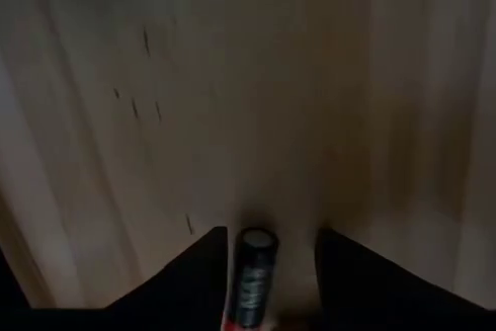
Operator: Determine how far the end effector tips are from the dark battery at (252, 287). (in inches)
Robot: 0.7
